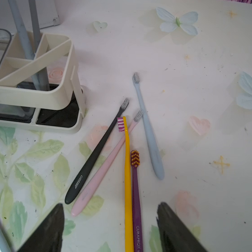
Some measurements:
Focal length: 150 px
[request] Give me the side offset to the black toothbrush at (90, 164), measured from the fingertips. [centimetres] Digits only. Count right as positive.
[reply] -3.3
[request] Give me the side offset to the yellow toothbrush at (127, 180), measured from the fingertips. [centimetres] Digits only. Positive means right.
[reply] 2.3
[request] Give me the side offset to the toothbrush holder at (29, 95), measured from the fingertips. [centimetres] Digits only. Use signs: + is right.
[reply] -8.7
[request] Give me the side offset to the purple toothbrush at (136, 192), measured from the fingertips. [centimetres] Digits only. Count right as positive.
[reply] 3.7
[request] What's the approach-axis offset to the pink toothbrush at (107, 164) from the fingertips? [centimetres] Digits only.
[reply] 12.2
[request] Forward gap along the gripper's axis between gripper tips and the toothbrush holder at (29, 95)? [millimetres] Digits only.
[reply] 92
